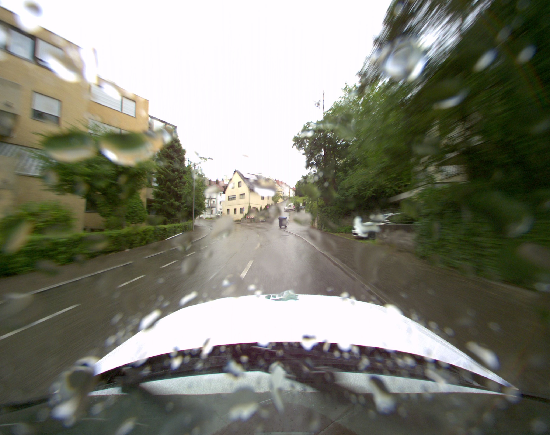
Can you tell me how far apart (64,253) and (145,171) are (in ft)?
15.4

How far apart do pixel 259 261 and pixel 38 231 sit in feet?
24.6

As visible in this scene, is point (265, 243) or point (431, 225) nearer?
point (431, 225)

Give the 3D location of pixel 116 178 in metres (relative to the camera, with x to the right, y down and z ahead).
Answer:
(-7.52, -1.74, 9.54)

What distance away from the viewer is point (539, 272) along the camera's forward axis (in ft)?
11.6

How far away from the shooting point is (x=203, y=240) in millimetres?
14691

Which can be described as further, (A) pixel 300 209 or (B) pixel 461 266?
(A) pixel 300 209

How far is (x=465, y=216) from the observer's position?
4.94m

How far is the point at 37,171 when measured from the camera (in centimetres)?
1022

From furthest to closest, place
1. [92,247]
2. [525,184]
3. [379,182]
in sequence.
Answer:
[379,182] → [92,247] → [525,184]

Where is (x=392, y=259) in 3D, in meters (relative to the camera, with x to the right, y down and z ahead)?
(3.68, 1.36, 6.65)

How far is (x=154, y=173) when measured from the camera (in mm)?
11402

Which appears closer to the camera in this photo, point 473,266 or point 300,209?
point 473,266

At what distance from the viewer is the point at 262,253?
29.0 feet

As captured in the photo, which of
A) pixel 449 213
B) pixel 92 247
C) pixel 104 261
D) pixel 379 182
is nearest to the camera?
pixel 449 213

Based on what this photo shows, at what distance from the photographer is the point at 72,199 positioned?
440 inches

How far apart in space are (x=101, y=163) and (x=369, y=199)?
58.8 ft

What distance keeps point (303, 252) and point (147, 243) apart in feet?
29.8

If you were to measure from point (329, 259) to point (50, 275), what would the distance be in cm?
876

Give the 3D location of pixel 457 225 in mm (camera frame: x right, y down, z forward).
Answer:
(4403, 226, 5081)

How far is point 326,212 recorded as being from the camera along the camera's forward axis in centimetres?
1921

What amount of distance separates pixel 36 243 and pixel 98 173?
374cm

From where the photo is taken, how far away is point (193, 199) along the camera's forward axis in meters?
25.6
